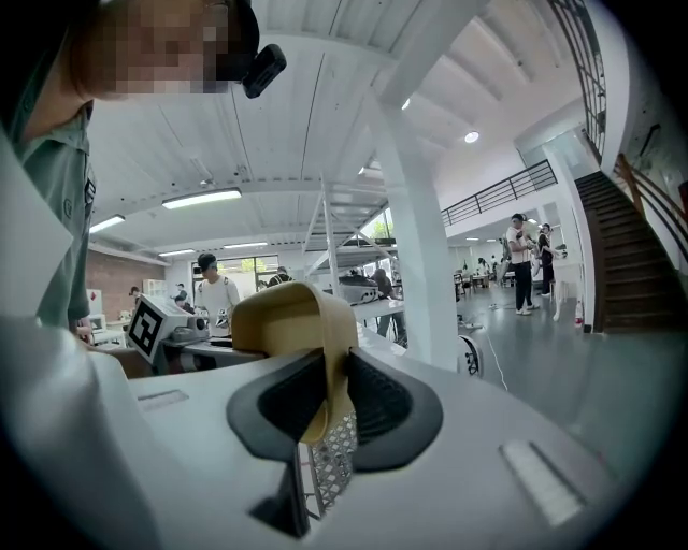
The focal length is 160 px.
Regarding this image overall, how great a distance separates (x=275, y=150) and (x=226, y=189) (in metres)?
0.80

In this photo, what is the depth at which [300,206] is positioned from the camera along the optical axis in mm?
3246

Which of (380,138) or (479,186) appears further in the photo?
(479,186)

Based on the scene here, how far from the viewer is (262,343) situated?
0.19 m

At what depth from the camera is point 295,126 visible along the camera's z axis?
134.7 centimetres

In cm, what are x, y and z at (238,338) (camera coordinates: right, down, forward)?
(-12.9, 8.6, 17.4)

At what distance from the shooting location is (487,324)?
75.49 inches

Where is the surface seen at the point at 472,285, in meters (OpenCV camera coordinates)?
(4.180, 0.490, 4.376)

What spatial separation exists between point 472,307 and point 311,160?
156.01 inches

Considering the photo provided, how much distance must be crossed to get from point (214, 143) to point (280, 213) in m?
2.13

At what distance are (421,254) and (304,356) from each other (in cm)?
88.4

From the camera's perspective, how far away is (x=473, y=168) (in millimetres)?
3888

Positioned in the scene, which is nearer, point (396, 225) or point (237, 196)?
point (396, 225)

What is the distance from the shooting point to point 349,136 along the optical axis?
5.137 feet

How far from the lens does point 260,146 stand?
5.013ft

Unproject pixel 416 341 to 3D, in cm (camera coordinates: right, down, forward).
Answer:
(45.4, 43.3, 89.2)

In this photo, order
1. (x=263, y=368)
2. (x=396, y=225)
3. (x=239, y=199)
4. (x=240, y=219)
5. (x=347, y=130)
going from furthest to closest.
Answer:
(x=240, y=219)
(x=239, y=199)
(x=347, y=130)
(x=396, y=225)
(x=263, y=368)

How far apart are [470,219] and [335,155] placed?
5278 millimetres

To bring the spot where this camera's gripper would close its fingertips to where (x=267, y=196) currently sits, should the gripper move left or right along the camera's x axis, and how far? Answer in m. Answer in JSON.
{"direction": "left", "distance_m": 1.352}

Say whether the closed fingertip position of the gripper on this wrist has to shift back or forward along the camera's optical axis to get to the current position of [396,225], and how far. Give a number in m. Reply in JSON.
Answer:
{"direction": "forward", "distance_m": 0.906}

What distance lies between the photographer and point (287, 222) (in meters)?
3.93

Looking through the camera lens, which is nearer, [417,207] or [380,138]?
[417,207]

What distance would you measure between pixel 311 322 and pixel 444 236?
1034 mm

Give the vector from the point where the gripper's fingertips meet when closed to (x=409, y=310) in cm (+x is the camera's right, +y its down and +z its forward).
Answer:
(42.5, 20.3, 84.6)

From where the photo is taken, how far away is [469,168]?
156.81 inches

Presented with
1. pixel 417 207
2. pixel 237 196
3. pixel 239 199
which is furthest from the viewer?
pixel 239 199

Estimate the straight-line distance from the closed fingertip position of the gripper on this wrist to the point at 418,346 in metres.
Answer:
0.99
